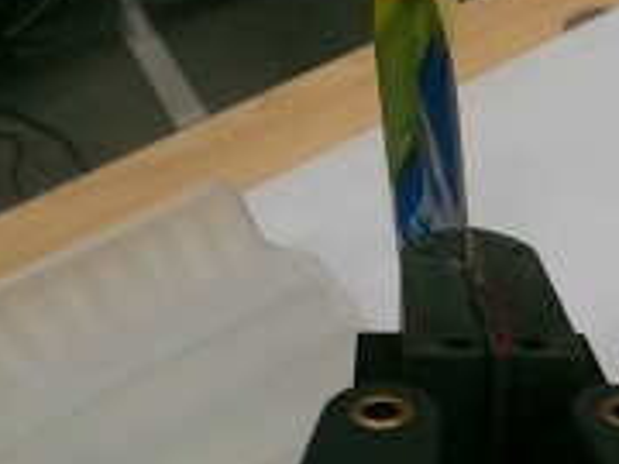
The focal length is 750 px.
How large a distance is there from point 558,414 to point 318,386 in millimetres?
178

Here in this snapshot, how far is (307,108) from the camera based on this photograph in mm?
467

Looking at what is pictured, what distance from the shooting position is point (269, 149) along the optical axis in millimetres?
448

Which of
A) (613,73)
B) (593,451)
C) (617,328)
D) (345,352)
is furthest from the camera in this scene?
(613,73)

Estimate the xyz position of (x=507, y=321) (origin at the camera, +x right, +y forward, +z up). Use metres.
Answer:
(0.024, 0.087, -0.011)

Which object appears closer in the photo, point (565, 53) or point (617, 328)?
point (617, 328)

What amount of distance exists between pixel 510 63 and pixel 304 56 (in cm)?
116.3

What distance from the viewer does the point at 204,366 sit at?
10.32 inches

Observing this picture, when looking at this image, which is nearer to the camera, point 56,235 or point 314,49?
point 56,235

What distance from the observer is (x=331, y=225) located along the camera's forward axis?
1.230 ft

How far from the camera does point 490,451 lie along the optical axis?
80 mm

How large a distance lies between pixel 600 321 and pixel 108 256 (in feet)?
0.661

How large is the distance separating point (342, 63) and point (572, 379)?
430 millimetres

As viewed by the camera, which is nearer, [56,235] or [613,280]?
[613,280]

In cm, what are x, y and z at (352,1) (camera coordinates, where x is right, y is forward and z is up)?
(10.0, 166.8, 51.0)

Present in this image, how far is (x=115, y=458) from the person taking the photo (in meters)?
0.244

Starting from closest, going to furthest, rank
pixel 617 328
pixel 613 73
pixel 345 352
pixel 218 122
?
pixel 345 352
pixel 617 328
pixel 613 73
pixel 218 122

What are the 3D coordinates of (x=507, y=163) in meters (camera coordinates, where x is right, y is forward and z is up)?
(0.103, 0.381, 0.036)

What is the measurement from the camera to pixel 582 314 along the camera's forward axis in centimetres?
31.4

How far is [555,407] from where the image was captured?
79 mm

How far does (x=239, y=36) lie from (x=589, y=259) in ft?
4.620

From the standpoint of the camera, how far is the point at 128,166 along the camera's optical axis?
1.500ft

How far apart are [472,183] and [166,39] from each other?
1.411 metres
